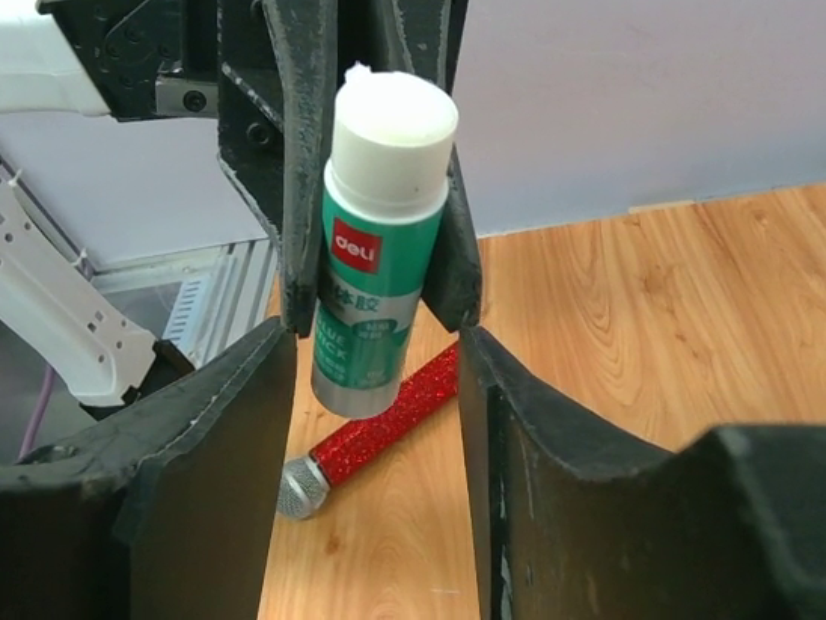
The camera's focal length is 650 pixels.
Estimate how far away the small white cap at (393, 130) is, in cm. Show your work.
True size ≈ 2.1 cm
Edge pixels: (380, 216), (402, 73)
Size in the image = √((402 - 380)² + (216 - 73)²) = 145 px
Depth = focal length · true size / size in the image = 650 · 2.1 / 145 = 9.4 cm
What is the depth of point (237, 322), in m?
0.763
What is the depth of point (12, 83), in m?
0.290
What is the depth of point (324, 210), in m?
0.102
